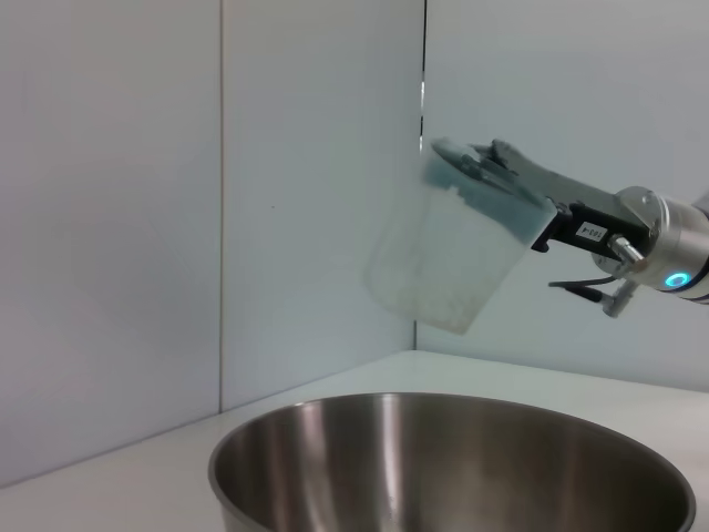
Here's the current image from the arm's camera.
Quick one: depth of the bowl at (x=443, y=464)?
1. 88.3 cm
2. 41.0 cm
2

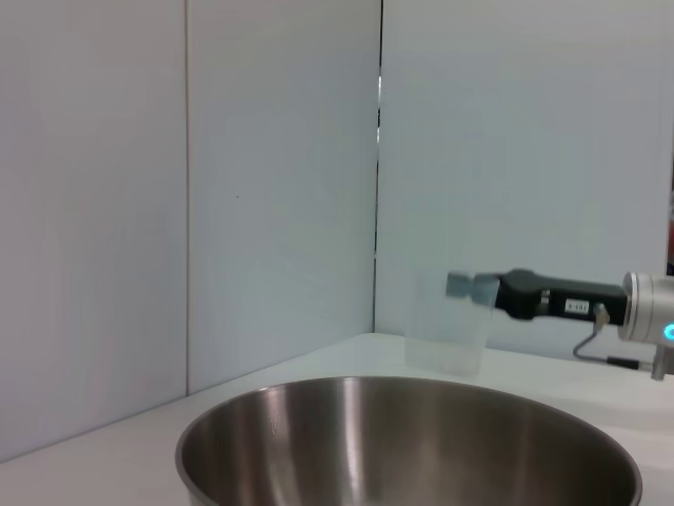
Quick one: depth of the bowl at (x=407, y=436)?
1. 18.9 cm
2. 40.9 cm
2

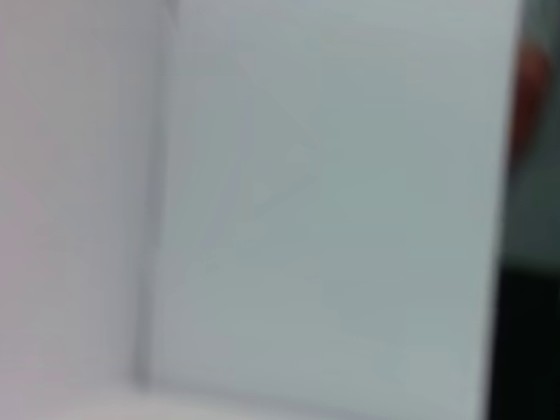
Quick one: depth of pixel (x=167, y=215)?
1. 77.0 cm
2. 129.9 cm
1

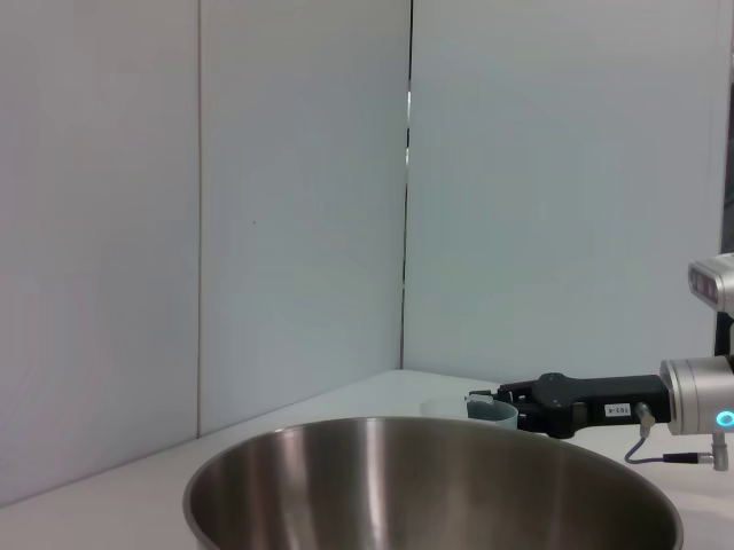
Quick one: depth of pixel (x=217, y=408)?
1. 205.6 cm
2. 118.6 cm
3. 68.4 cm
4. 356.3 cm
3

